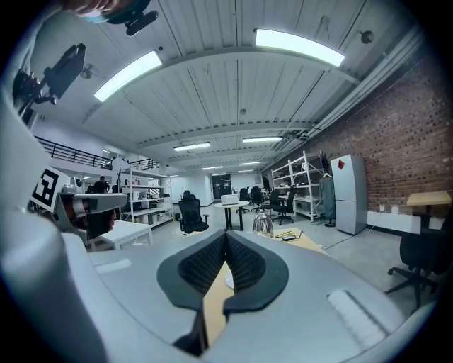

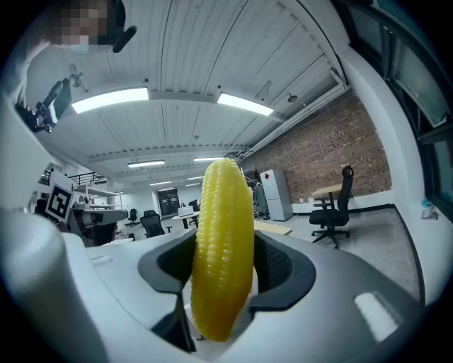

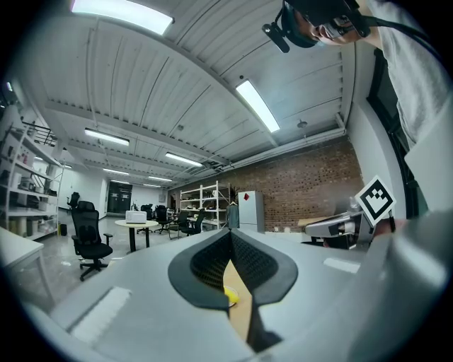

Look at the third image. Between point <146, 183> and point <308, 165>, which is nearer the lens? Looking at point <308, 165> and point <146, 183>, the camera sits closer to point <308, 165>.
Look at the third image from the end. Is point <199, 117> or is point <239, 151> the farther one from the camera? In terms of distance to the camera, between point <199, 117> and point <239, 151> the larger belongs to point <239, 151>.
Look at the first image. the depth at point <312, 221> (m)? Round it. Point <312, 221> sits 2.3 meters from the camera.
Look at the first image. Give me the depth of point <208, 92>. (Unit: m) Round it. The range from the camera to point <208, 92> is 1.6 meters.
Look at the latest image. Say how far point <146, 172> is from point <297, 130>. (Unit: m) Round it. In the real scene, point <146, 172> and point <297, 130> are separated by 6.2 meters, point to point.
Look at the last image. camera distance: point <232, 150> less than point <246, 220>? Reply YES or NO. NO
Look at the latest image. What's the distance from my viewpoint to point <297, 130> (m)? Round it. The distance between the camera and point <297, 130> comes out to 2.3 meters.
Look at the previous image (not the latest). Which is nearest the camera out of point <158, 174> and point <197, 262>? Looking at point <158, 174> and point <197, 262>, the camera sits closer to point <197, 262>.
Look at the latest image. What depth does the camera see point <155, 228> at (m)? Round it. The distance between the lens and point <155, 228> is 4.0 meters.
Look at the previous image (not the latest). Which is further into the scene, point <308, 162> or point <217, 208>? When point <308, 162> and point <217, 208> are compared by camera distance, the farther is point <308, 162>.
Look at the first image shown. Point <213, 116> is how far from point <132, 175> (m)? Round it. Measured point to point, point <132, 175> and point <213, 116> are 3.0 meters apart.
